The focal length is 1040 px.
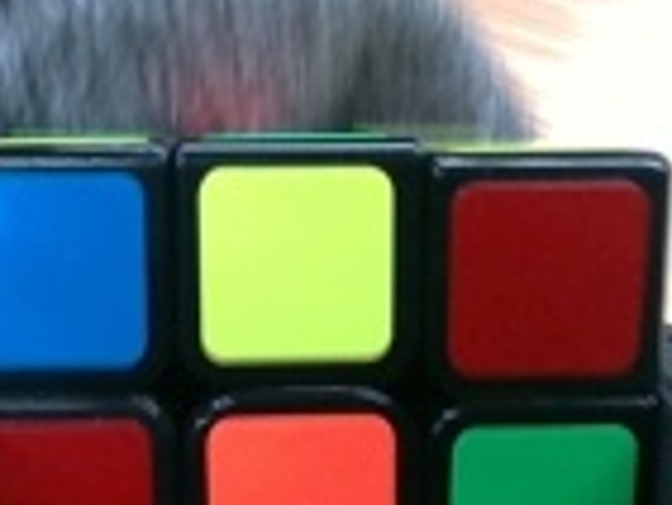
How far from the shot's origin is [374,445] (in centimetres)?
8.3

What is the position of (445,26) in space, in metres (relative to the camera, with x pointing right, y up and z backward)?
(0.014, 0.030, -0.144)

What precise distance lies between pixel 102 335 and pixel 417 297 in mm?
25

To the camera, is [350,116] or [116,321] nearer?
[116,321]

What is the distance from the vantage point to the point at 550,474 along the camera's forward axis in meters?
0.086

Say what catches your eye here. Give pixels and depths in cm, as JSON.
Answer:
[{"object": "cloth", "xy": [88, 7], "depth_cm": 12.8}]

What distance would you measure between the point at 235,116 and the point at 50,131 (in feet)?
0.079

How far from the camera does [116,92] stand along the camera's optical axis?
0.131 metres

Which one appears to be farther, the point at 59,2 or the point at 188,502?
the point at 59,2

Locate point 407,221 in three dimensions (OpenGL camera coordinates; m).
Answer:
(0.005, 0.002, -0.082)

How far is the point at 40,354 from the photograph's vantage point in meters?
0.079

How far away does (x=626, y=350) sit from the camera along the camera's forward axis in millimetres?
86

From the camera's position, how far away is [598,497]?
8.7cm

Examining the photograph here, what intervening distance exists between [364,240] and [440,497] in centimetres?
2.2

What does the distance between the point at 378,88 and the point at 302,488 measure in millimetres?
72

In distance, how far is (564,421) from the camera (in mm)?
86

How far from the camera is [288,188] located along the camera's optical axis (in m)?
0.080

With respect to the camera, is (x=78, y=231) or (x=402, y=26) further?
(x=402, y=26)
